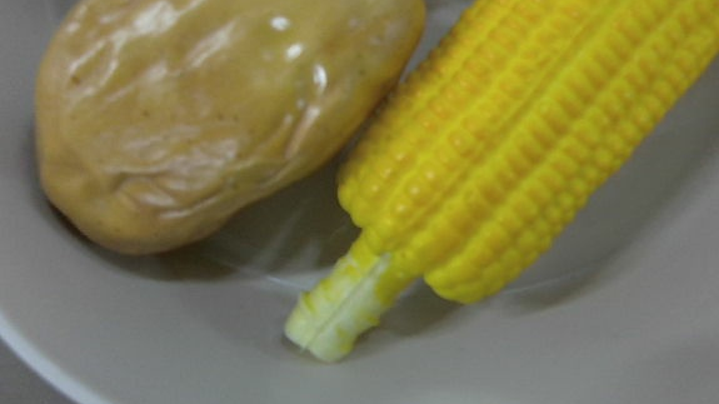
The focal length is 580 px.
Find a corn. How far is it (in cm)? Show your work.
Location: (577, 50)
Edge pixels: (459, 22), (620, 164)
Size in the image = √((620 - 459)² + (164 - 22)²) = 215 px
True size ≈ 4.7 cm
Depth = focal length · true size / size in the image = 580 · 4.7 / 215 = 12.7 cm
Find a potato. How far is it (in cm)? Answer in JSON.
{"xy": [213, 73], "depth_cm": 11.4}
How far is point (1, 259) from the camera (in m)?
0.113
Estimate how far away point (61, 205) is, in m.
0.122
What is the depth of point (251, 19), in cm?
11.5
